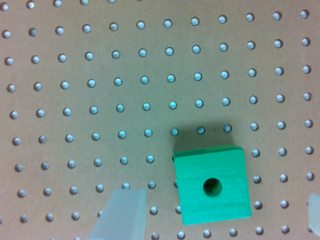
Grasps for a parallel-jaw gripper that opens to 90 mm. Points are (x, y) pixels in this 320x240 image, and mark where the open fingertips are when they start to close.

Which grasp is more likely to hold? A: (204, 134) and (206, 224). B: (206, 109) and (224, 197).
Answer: A

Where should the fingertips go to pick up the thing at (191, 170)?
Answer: [[165, 185], [253, 173]]

